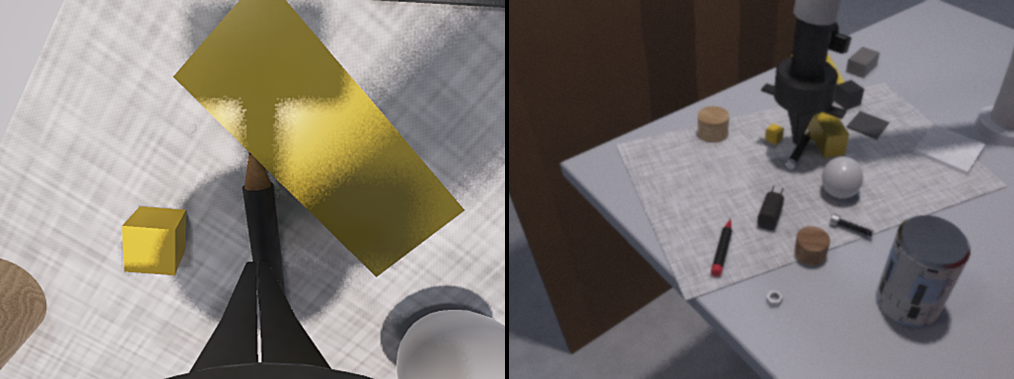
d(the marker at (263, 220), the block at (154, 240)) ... 4 centimetres
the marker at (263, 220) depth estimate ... 13 centimetres
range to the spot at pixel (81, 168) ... 14 centimetres
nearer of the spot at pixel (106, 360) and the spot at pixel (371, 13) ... the spot at pixel (371, 13)
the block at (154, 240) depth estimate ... 13 centimetres
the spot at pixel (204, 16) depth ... 12 centimetres
